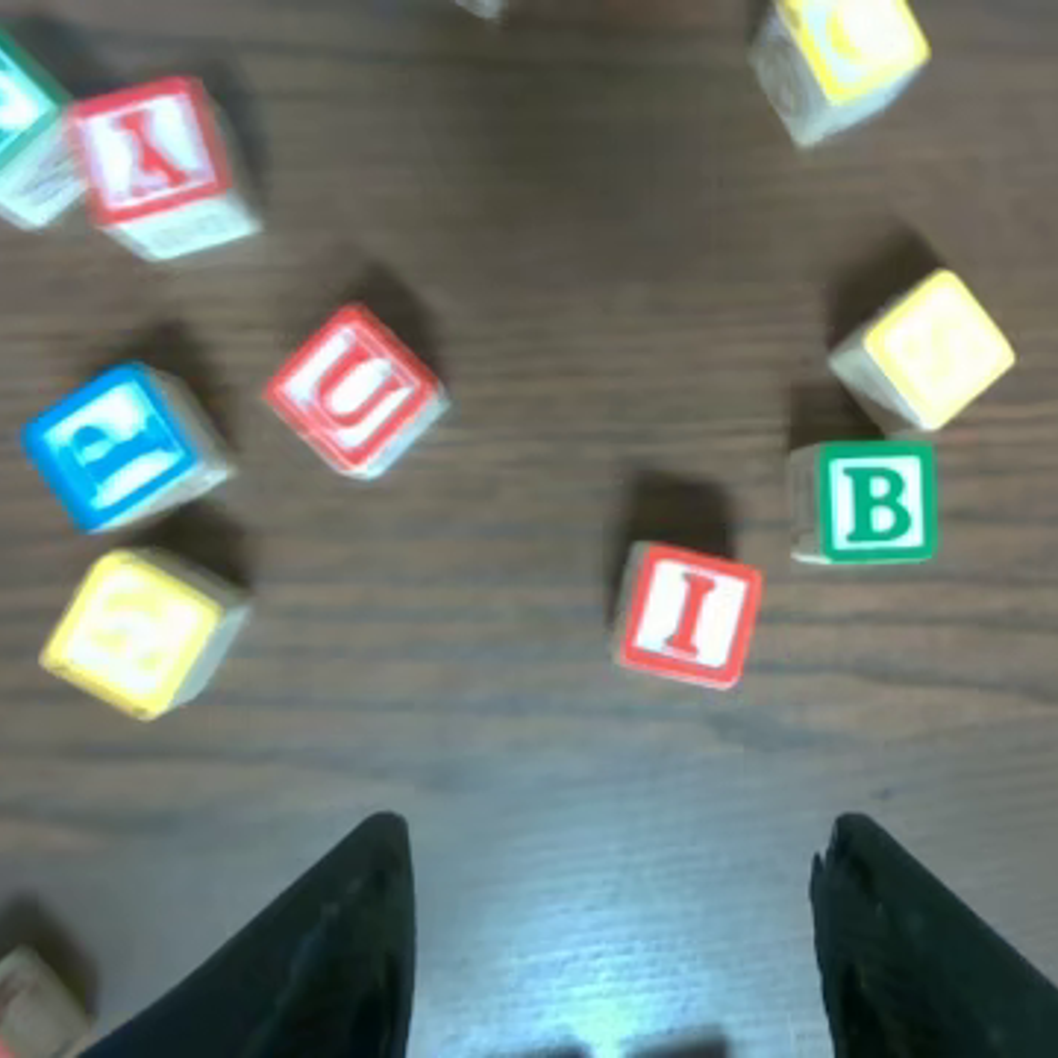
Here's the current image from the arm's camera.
6cm of clearance, enough for the yellow-topped cube at (927,357)?
=> yes
Find the true width of the big red-framed cube at (148,130).
=> Close to 3.4cm.
Distance of the big red-framed cube at (148,130) from the lens?
=> It's 22.1cm away.
